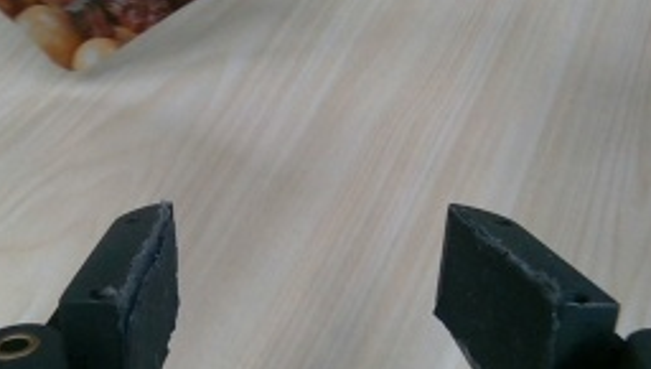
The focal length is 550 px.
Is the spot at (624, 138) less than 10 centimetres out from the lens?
nope
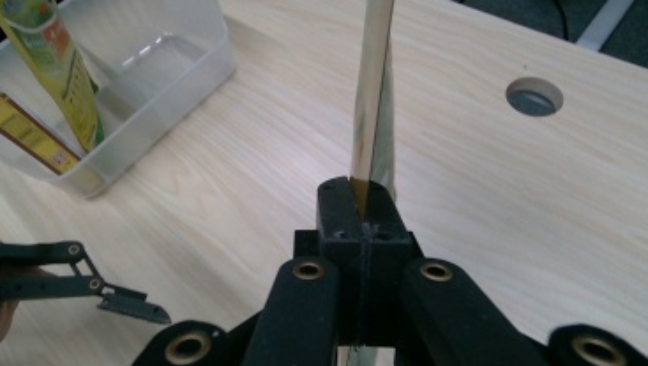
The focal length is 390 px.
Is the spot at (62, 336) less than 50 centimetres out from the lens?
yep
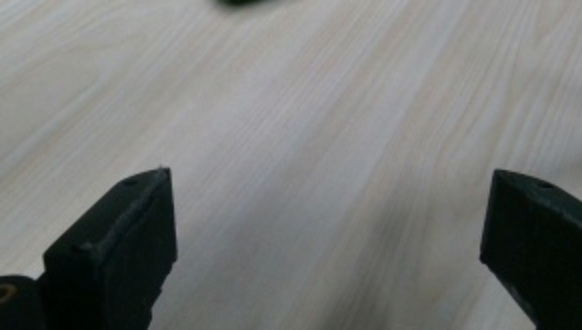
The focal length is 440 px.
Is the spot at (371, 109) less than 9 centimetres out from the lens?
nope
